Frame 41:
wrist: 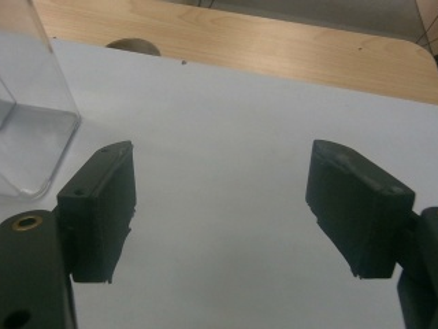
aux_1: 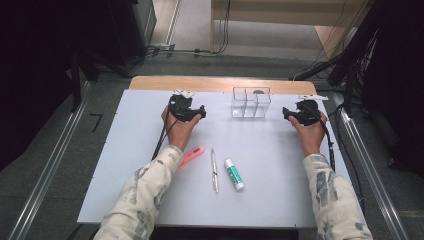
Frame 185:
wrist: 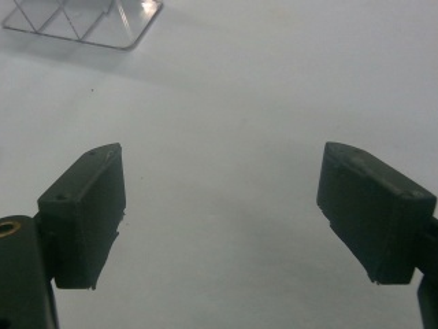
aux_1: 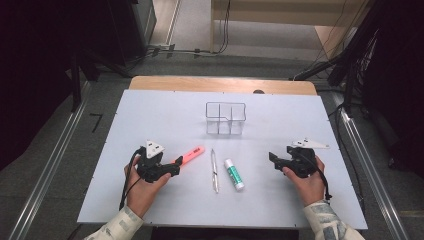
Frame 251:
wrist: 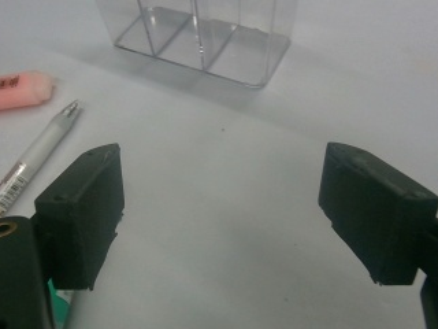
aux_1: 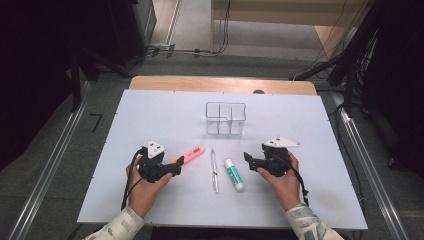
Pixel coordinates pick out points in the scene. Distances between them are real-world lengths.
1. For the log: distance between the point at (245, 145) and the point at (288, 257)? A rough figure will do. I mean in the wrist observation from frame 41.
7 cm
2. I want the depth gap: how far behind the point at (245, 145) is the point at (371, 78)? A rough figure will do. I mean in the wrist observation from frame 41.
Roughly 7 cm.
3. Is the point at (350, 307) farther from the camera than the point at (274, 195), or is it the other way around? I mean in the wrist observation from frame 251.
The point at (274, 195), I'd say.
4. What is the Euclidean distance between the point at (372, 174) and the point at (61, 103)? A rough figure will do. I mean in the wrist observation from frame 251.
My estimate is 20 cm.
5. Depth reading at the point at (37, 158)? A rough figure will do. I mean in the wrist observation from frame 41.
15 cm, roughly.
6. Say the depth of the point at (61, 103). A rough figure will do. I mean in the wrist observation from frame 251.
Looks like 20 cm.
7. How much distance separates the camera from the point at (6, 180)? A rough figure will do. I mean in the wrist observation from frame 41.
14 cm or so.
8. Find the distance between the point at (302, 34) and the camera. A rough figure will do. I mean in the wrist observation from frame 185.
Roughly 20 cm from the viewpoint.
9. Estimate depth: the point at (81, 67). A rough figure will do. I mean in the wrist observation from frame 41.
Around 20 cm.
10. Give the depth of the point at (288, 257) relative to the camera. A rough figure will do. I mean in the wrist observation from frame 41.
Around 14 cm.
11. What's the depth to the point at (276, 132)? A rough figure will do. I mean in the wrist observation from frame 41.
18 cm.
